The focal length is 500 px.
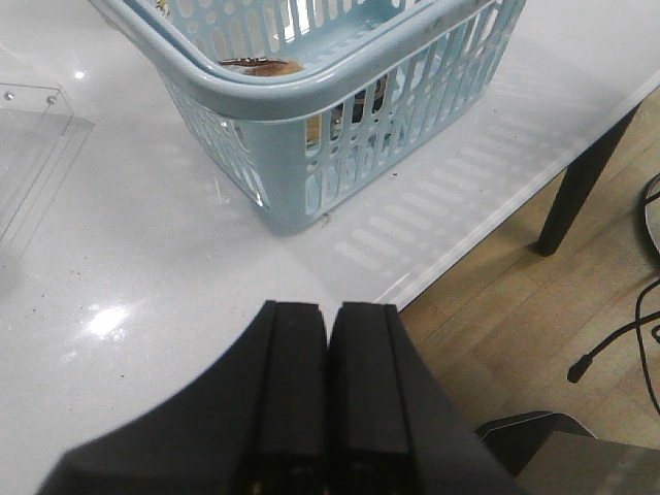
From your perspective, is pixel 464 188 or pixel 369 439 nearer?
pixel 369 439

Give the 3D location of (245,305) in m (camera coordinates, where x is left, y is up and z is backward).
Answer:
(0.066, -0.063, -0.391)

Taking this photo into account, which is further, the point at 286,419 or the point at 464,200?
the point at 464,200

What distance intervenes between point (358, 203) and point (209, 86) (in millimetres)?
209

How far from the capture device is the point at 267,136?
30.0 cm

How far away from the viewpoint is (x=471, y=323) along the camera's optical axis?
1.203 m

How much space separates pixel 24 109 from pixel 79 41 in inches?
4.22

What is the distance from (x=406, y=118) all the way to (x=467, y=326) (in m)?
0.901

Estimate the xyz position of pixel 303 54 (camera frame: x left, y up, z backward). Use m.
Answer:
(0.028, 0.176, -0.525)

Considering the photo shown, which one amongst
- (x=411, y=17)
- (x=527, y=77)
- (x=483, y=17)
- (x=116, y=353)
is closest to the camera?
(x=411, y=17)

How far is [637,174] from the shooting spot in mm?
1414

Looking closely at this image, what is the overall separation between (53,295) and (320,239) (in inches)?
8.41

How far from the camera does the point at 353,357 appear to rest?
0.091 meters

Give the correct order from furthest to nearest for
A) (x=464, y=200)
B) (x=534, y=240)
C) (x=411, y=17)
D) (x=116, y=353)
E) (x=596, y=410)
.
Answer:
(x=534, y=240)
(x=596, y=410)
(x=464, y=200)
(x=116, y=353)
(x=411, y=17)

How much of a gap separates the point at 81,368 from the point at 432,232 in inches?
11.28

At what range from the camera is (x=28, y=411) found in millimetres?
352

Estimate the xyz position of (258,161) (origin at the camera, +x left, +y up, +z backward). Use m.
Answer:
(0.048, 0.042, -0.336)

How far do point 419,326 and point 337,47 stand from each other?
0.820m

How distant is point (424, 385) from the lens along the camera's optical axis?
86mm

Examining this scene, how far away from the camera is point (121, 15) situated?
0.291 meters

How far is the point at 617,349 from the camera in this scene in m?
1.158

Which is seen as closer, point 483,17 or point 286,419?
point 286,419

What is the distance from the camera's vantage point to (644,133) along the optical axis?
4.885ft
